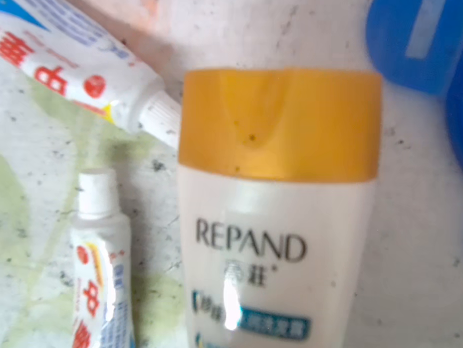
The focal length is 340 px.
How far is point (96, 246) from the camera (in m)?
0.104
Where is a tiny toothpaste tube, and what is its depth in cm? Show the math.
Pixel: (29, 26)
Opposite edges: (18, 67), (65, 2)
Size in pixels = sqrt((65 - 18)^2 + (67 - 2)^2) = 80 px
Real size: about 2.3 cm
Distance from the camera = focal length * real size / size in pixels = 340 * 2.3 / 80 = 9.8 cm
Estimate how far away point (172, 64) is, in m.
0.107
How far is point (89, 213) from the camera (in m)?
0.104
